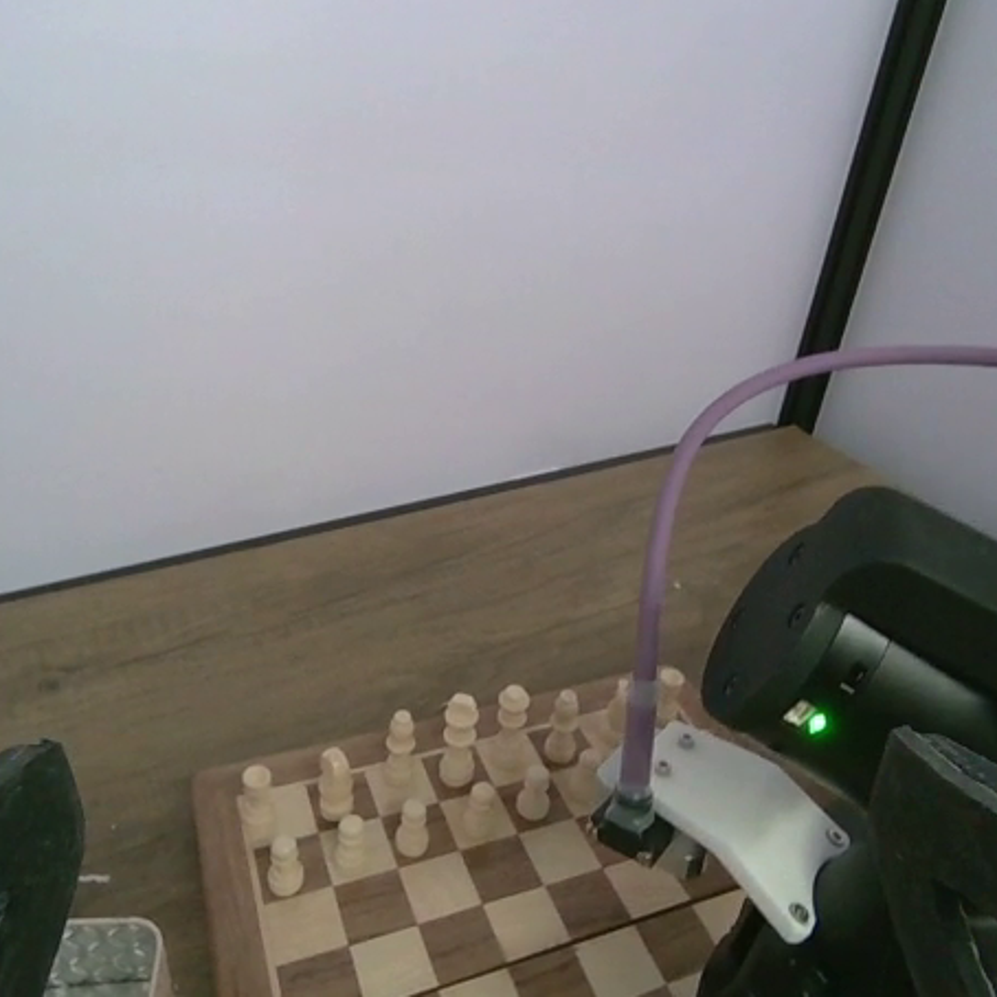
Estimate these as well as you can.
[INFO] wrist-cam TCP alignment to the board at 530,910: Right by 0.025 meters, then down by 0.266 meters.
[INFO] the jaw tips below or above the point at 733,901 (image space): Above.
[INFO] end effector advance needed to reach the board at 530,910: 0.195 meters.
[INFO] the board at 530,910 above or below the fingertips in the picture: Below.
